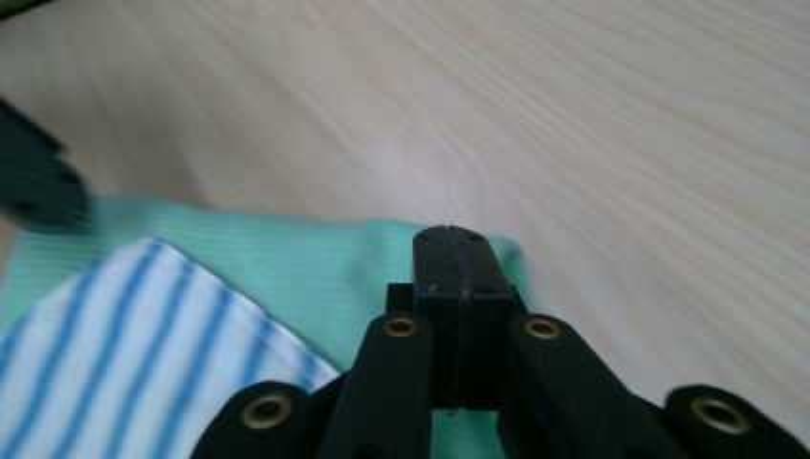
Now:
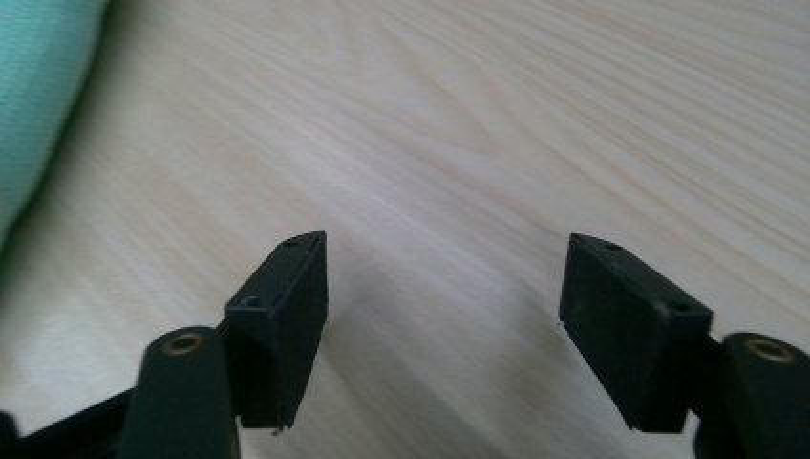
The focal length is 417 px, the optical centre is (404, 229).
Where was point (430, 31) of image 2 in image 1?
[565, 214]
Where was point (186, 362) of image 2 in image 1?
on the gripper
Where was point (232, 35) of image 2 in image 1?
[370, 196]
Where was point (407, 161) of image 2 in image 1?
hidden
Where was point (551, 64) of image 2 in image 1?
[694, 270]
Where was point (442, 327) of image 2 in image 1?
out of view
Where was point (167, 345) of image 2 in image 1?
on the gripper
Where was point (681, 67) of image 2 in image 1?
out of view
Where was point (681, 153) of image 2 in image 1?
out of view
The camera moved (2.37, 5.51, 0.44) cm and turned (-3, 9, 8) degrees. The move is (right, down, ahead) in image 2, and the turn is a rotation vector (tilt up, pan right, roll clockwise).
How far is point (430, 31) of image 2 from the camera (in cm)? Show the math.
In image 1: (565, 214)
Lens distortion: small
Without the rotation = (565, 214) rotated by (3, -9, -8) degrees = (489, 176)
Disparity in y = 176 - 31 = 145 px
Pixels from centre = 176 - 229 = -53 px
Depth = (focal length · move down - pixels from centre · move ahead) / disparity = (417 · 5.51 - (-53) · 0.44) / 145 = (2297.67 - (-23.32)) / 145 = 2320.99 / 145 = 16.0 cm
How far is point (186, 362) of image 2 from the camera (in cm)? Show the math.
In image 1: it moves with the camera, so can't triangulate
Estimated depth ≈ 5.6 cm
